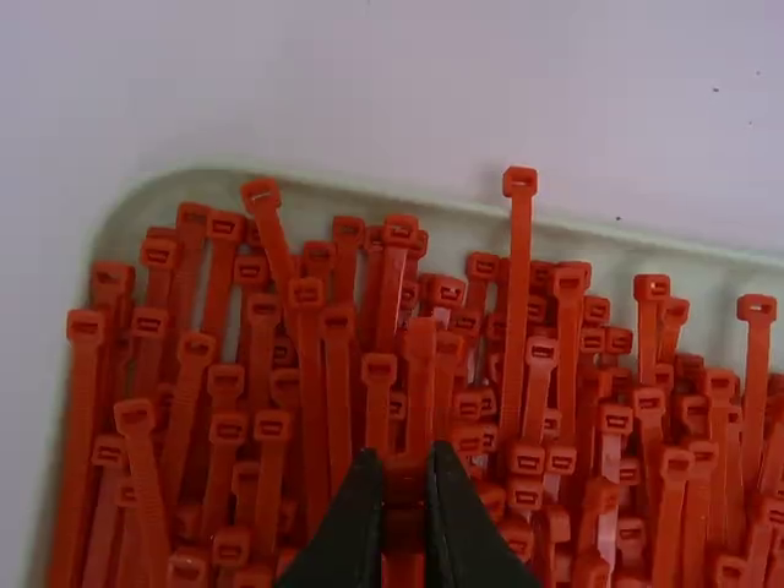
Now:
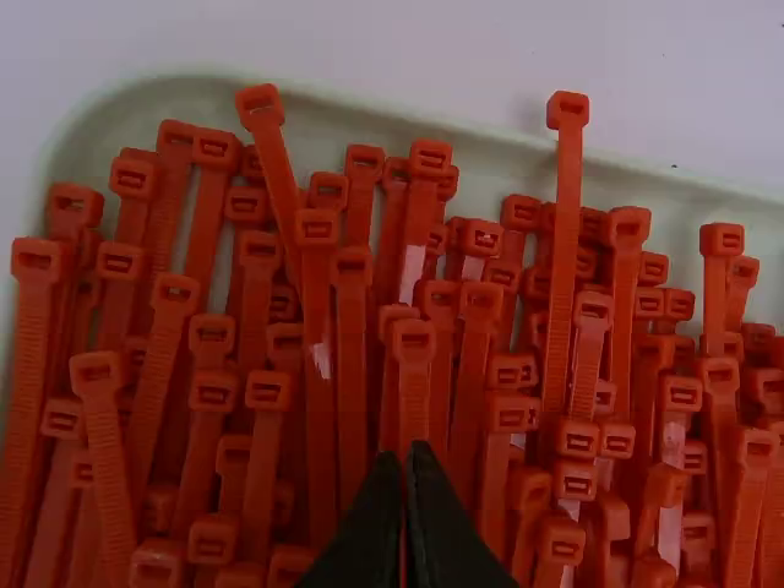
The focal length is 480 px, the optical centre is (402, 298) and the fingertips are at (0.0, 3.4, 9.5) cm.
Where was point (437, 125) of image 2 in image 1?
[407, 200]
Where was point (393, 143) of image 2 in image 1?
[372, 214]
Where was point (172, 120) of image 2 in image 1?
[188, 202]
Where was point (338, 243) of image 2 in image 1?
[327, 301]
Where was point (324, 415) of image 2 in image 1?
[318, 445]
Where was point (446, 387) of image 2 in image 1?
[418, 419]
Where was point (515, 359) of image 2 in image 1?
[475, 394]
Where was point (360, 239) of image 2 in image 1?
[346, 296]
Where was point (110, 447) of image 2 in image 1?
[148, 476]
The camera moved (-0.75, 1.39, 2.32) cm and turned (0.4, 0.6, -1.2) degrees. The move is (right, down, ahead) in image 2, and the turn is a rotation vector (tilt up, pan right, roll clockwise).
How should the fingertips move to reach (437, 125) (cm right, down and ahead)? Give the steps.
Match in image 1: (407, 200)
Lens distortion: small
Without the rotation = (407, 200) rotated by (-0.4, -0.6, 1.2) degrees = (404, 204)
Disparity in y = 204 − 125 = 79 px
Pixels from centre = 204 − 298 = -94 px
Depth = (focal length × move down − pixels from centre × move ahead) ÷ disparity = (480 × 1.39 − (-94) × 2.32) ÷ 79 = (667.2 − (-218.08)) ÷ 79 = 885.28 ÷ 79 = 11.2 cm
Right of the camera = (x − centre x) × depth ÷ focal length = (437 − 402) × 11.2 ÷ 480 = 0.8 cm
Down from the camera = (y − centre y) × depth ÷ focal length = (125 − 298) × 11.2 ÷ 480 = -4.0 cm
From the fingertips = (right, down, depth) − fingertips = (0.8, -4.0, 11.2) − (0.0, 3.4, 9.5) = (0.8, -7.4, 1.7) cm
If I closed now, would that point be between the fingertips? no
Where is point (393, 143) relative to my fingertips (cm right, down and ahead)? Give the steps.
Match in image 1: (372, 214)
Lens distortion: small
Without the rotation = (372, 214) rotated by (-0.4, -0.6, 1.2) degrees = (369, 217)
Disparity in y = 217 − 143 = 74 px
Pixels from centre = 217 − 298 = -81 px
Depth = (focal length × move down − pixels from centre × move ahead) ÷ disparity = (480 × 1.39 − (-81) × 2.32) ÷ 74 = (667.2 − (-187.92)) ÷ 74 = 855.12 ÷ 74 = 11.6 cm
Right of the camera = (x − centre x) × depth ÷ focal length = (393 − 402) × 11.6 ÷ 480 = -0.2 cm
Down from the camera = (y − centre y) × depth ÷ focal length = (143 − 298) × 11.6 ÷ 480 = -3.7 cm
From the fingertips = (right, down, depth) − fingertips = (-0.2, -3.7, 11.6) − (0.0, 3.4, 9.5) = (-0.2, -7.1, 2.1) cm
If I closed now, would that point be between the fingertips? no
